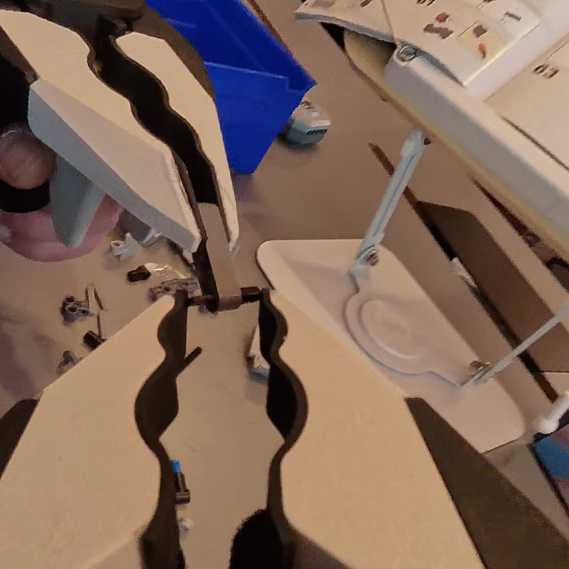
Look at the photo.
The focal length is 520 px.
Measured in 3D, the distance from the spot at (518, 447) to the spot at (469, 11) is 30.4 cm.
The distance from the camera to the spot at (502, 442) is 40.5 cm.
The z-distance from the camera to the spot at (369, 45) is 37.3 cm.
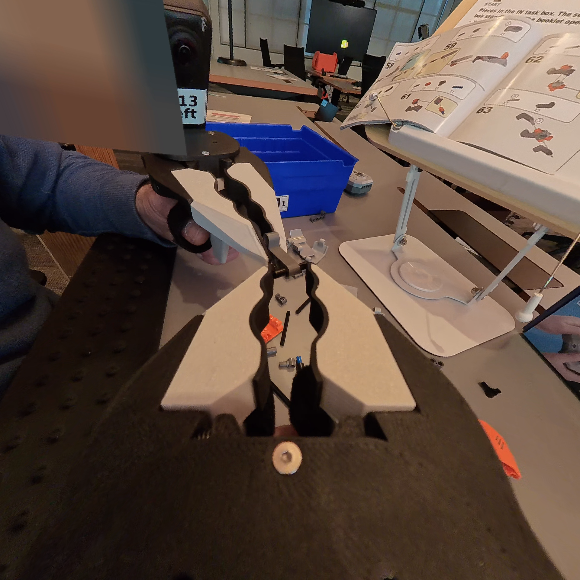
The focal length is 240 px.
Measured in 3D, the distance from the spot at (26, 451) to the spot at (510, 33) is 52.1 cm.
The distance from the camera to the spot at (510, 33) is 23.0 cm.
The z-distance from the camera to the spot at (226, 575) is 3.6 cm.
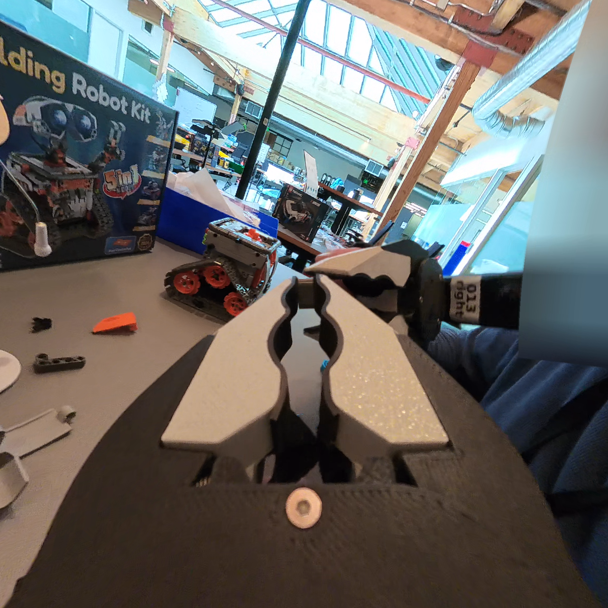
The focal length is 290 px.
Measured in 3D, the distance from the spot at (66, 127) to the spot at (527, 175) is 447.9 cm.
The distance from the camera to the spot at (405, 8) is 330.4 cm.
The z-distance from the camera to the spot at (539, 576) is 4.3 cm.
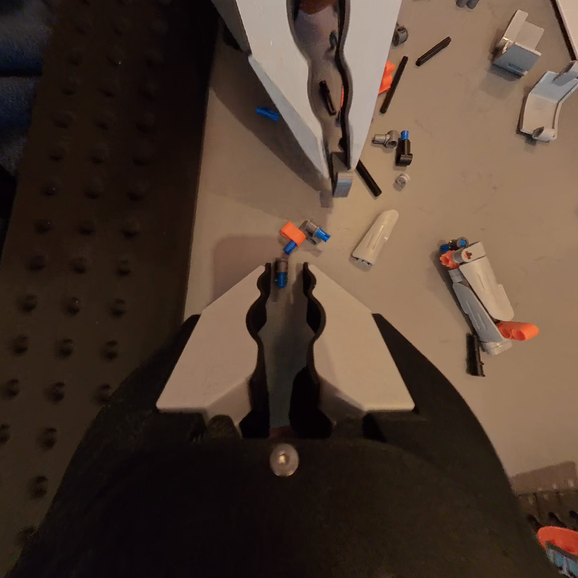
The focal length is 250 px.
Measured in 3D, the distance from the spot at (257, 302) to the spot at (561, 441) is 19.8 cm.
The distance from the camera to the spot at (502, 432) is 14.6 cm.
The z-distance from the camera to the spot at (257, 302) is 10.0 cm.
